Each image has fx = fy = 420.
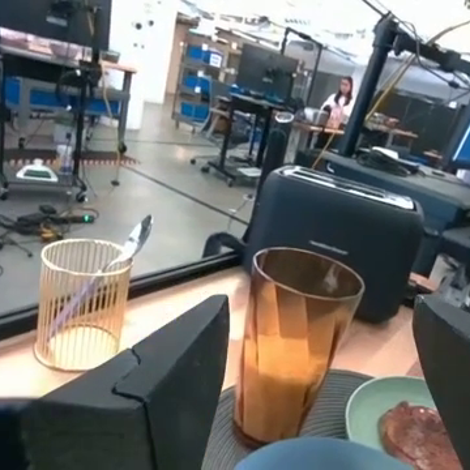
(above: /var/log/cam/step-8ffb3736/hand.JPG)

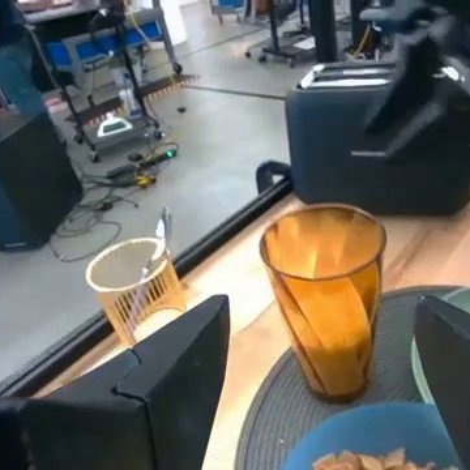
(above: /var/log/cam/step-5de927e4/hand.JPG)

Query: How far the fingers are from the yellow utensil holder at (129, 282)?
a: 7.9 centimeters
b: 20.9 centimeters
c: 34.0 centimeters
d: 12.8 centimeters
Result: c
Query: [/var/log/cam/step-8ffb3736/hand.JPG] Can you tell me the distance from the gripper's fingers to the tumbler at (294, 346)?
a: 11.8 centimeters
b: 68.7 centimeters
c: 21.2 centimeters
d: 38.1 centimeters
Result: c
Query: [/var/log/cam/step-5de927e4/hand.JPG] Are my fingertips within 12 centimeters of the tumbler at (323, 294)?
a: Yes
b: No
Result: b
